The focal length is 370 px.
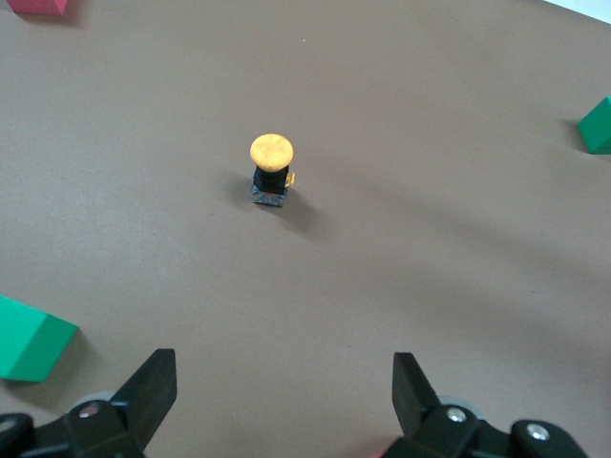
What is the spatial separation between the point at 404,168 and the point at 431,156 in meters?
0.040

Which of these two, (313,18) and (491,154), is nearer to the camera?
(491,154)

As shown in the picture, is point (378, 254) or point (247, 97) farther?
point (247, 97)

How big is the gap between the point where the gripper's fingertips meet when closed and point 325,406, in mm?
172

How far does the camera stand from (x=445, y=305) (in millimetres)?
361

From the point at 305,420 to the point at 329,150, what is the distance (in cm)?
28.2

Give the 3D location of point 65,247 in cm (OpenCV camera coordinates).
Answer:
(-23.2, 1.4, 35.0)

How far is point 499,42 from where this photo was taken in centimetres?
54.6

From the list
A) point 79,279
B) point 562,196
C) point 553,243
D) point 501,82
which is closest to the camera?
point 79,279

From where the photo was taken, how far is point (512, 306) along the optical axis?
36.8 centimetres

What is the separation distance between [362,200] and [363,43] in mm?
257

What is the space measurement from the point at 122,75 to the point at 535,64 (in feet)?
1.854

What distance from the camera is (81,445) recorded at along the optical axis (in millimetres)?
88

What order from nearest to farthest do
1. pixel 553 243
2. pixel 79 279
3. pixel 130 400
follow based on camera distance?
pixel 130 400, pixel 79 279, pixel 553 243

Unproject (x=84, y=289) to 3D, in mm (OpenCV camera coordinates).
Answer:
(-204, 51, 334)

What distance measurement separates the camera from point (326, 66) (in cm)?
48.8

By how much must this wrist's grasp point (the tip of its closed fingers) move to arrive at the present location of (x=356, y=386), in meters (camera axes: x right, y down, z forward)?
(0.052, 0.072, 0.157)

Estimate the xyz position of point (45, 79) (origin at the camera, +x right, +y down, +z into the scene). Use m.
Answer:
(-0.312, -0.182, 0.434)

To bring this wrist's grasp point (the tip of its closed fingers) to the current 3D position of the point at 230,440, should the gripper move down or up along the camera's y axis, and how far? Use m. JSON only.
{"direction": "down", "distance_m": 0.104}

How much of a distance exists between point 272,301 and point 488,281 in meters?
0.220

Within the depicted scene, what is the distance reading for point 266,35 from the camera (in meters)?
0.504

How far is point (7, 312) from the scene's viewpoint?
27.0cm

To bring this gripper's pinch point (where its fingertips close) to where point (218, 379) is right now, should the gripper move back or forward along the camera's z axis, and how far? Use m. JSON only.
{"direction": "forward", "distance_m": 0.149}

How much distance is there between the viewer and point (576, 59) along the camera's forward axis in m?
0.546

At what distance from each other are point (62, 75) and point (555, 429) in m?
0.552

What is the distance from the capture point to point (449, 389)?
1.073 ft
